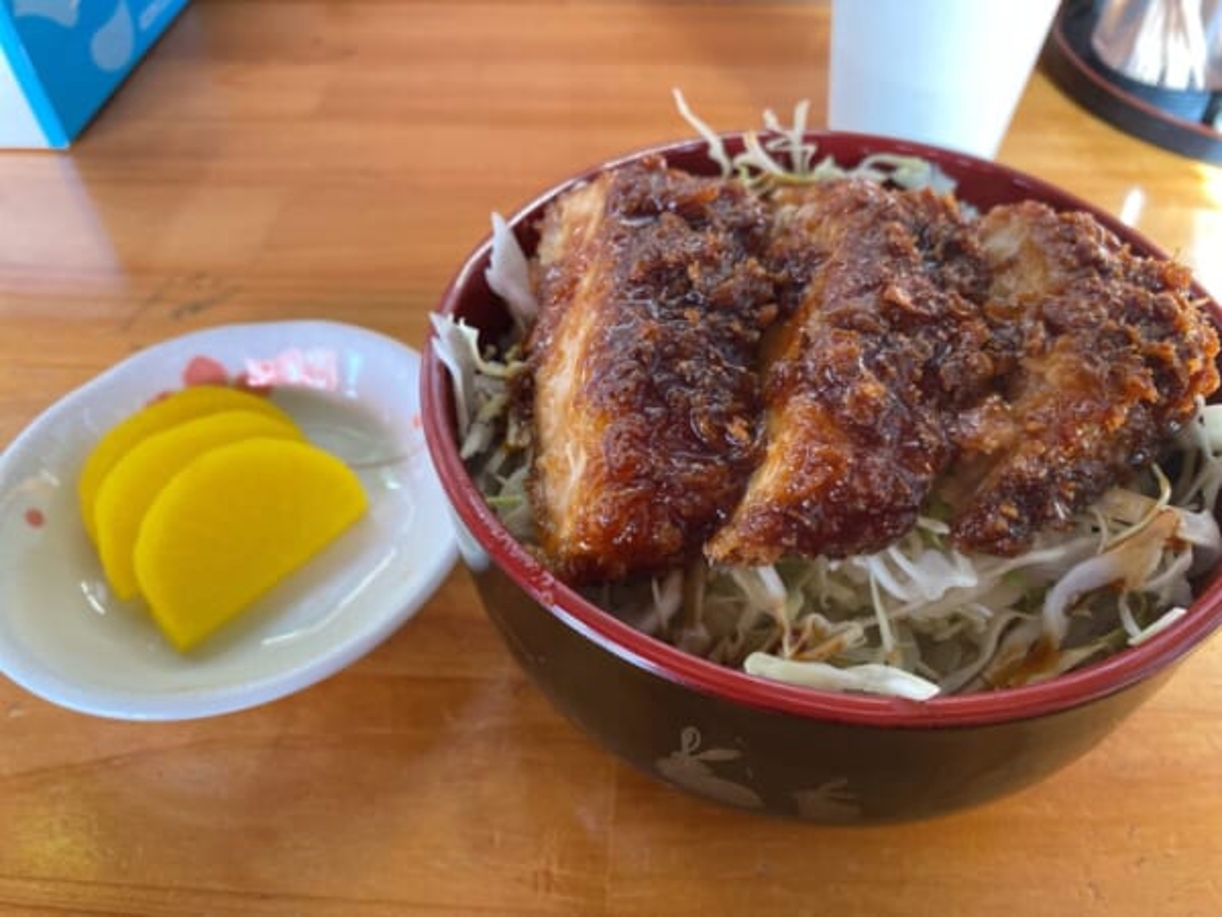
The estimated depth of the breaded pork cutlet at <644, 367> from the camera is twenty-five centimetres.
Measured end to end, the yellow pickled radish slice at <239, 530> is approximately five centimetres.
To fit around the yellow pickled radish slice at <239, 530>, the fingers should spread three centimetres.
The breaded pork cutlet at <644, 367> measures four centimetres across.
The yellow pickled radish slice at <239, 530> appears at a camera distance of thirty-one centimetres.
